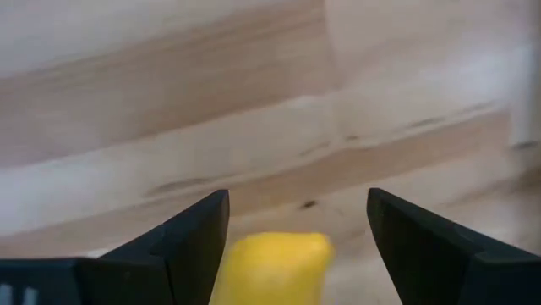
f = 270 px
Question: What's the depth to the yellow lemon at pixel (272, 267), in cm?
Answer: 13.0 cm

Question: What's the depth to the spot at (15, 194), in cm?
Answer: 11.3 cm

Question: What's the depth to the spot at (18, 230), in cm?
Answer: 11.8 cm

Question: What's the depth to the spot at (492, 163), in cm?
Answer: 12.9 cm

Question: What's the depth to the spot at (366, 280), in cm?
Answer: 14.4 cm

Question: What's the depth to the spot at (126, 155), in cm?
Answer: 11.3 cm

